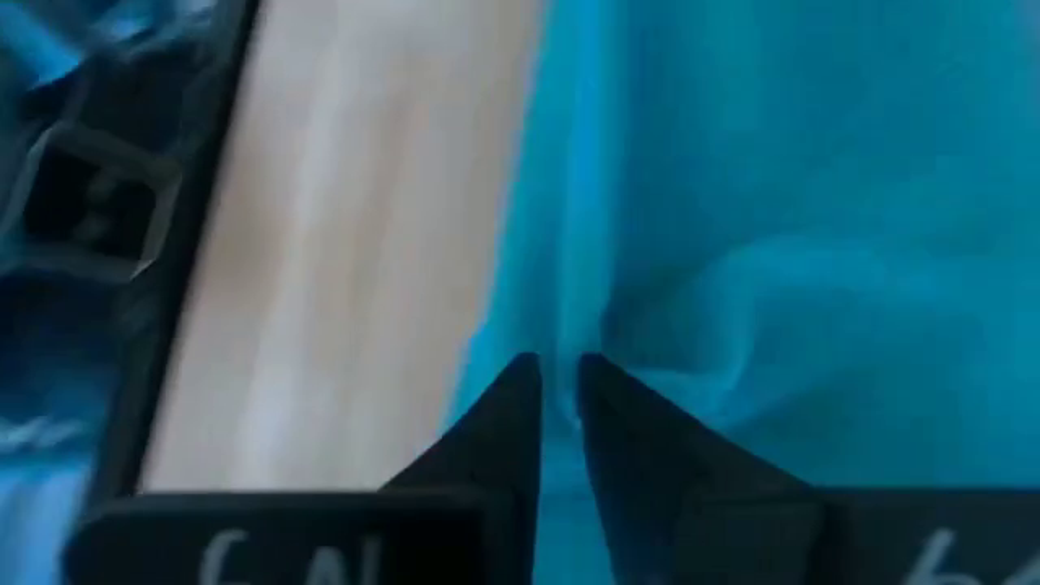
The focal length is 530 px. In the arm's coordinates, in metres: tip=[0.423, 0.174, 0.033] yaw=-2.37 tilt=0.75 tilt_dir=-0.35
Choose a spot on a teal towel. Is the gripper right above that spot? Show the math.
Teal towel: pixel (572, 325)
Going straight down, the gripper lands at: (607, 399)
Offset right in the picture ≈ -0.006 m
Offset up in the picture ≈ 0.018 m
Picture right, in the arm's axes = (cos(yaw), sin(yaw)) = (cos(-2.37), sin(-2.37)) = (-0.717, -0.697)
Picture up, in the arm's axes = (-sin(yaw), cos(yaw)) = (0.697, -0.717)
Move = offset right × picture right + offset up × picture up = -0.006 × (-0.717, -0.697) + 0.018 × (0.697, -0.717) = (0.017, -0.009) m
Target = tip + move = (0.423, 0.174) + (0.017, -0.009) = (0.440, 0.165) m
Length of the move = √(0.017² + (-0.009)²) = 0.019 m
Lined up (within 0.02 m)? 0.019 < 0.02, so yes
